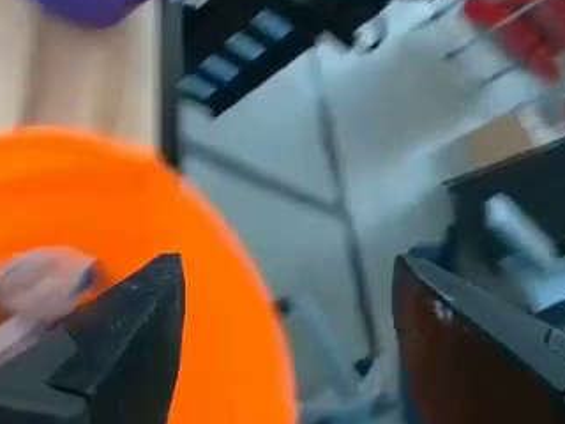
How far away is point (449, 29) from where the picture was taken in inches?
187.67

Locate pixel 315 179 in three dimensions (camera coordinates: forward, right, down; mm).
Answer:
(2324, 128, -134)

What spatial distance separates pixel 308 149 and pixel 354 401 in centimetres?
112.3

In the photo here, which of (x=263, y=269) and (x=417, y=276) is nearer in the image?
(x=417, y=276)

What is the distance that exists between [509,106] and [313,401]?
369.2 cm

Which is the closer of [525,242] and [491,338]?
[491,338]

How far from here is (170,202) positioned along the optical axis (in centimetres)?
21.0

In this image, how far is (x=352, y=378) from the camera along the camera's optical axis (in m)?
1.659

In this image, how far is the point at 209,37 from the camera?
24.87 inches

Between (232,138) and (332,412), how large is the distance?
3.162ft

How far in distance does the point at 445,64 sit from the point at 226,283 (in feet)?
15.148

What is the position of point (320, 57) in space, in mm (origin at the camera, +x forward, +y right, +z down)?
(2910, 190, -791)

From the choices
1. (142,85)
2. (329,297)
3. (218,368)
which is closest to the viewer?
(218,368)

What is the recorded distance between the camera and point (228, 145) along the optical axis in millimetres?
1975

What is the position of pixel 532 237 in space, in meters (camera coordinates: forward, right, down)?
(1.511, 0.636, 0.064)

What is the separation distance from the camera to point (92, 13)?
14.28 inches

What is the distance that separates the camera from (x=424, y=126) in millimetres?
3626

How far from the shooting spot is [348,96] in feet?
9.676

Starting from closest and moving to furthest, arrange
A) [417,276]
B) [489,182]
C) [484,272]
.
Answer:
[417,276], [484,272], [489,182]

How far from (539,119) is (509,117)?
0.290m

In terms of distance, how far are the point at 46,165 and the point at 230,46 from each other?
1.621 feet

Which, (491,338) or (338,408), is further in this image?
(338,408)

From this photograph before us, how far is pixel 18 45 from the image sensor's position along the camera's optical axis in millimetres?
325
